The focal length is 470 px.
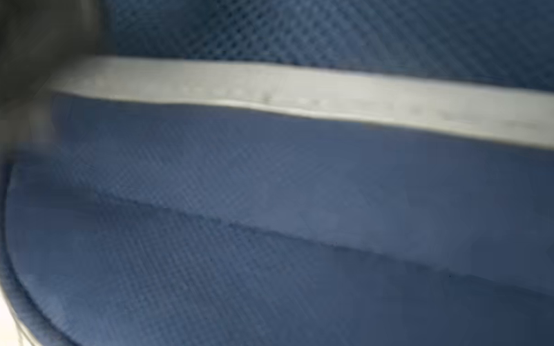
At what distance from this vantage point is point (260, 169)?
2.89 inches

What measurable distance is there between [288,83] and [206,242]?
26 mm

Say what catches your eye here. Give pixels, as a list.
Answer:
- bag (475, 320)

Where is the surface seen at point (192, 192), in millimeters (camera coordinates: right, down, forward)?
(-14, 3, 76)

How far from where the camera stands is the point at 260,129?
0.075 meters

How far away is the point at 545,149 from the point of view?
0.217 ft

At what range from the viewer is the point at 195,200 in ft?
0.250

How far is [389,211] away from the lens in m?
0.068

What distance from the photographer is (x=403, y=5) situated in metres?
0.074

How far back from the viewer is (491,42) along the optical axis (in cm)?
7.1

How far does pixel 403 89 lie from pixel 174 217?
38 millimetres

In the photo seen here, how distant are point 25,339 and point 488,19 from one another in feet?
0.733

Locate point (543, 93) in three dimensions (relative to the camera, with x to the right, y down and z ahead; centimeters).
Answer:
(3.2, -0.8, 6.8)

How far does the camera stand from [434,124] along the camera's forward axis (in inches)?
2.71
